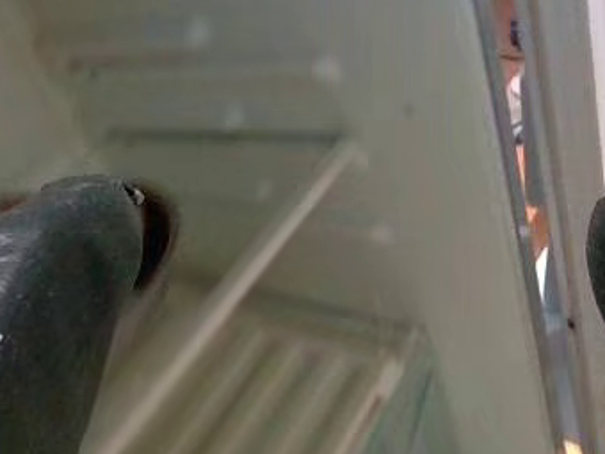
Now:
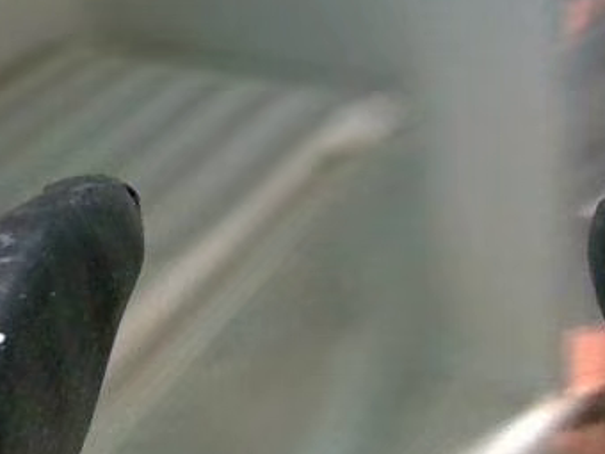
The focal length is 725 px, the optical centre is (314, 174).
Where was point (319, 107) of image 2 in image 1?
[358, 358]
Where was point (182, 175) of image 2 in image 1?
[273, 438]
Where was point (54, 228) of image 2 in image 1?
on the gripper
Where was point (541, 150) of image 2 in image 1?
[522, 373]
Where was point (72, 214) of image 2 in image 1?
on the gripper
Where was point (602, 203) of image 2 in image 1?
on the gripper
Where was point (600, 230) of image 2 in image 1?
on the gripper
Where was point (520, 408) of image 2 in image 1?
out of view
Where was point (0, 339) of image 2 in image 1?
on the gripper
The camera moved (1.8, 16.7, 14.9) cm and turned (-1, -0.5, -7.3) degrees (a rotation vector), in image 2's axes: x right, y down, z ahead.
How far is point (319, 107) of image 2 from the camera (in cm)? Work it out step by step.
Same point in image 1: (358, 358)
Lens distortion: small
With the camera's turn undone = (358, 358) rotated by (1, 0.5, 7.3) degrees = (341, 349)
Disparity in y = 349 - 107 = 242 px
Pixels from centre = 349 - 174 = 175 px
Depth = (focal length · move down - pixels from centre · move ahead) / disparity = (725 · 16.7 - 175 · 14.9) / 242 = (12107.5 - 2607.5) / 242 = 9500 / 242 = 39.3 cm
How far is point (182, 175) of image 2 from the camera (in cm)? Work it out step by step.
Same point in image 1: (273, 438)
Lens distortion: small
With the camera's turn undone = (273, 438) rotated by (1, 0.5, 7.3) degrees = (247, 417)
Disparity in y = 417 - 175 = 242 px
Pixels from centre = 417 - 174 = 243 px
Depth = (focal length · move down - pixels from centre · move ahead) / disparity = (725 · 16.7 - 243 · 14.9) / 242 = (12107.5 - 3620.7) / 242 = 8486.8 / 242 = 35.1 cm
